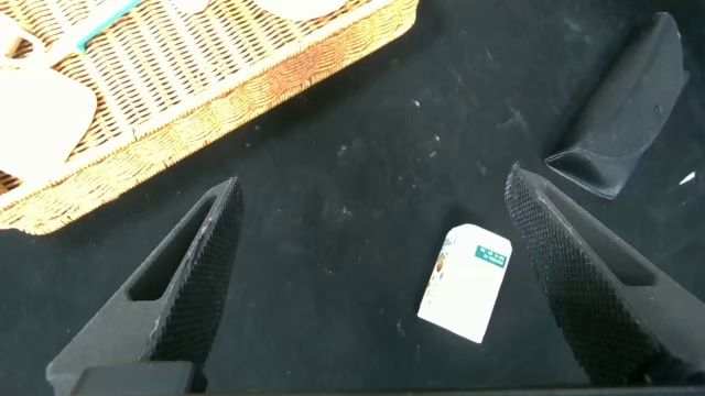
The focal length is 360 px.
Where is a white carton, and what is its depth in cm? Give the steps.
Pixel: (461, 293)
Edge pixels: (448, 329), (485, 230)
Apparent size = √((485 − 448)² + (329 − 230)²) = 106 px
Actual size ≈ 7.8 cm
Depth = focal length × actual size ÷ apparent size = 360 × 7.8 ÷ 106 = 26.5 cm
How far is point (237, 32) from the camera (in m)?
0.323
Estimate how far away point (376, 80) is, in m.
0.330
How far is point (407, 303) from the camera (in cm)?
29.2
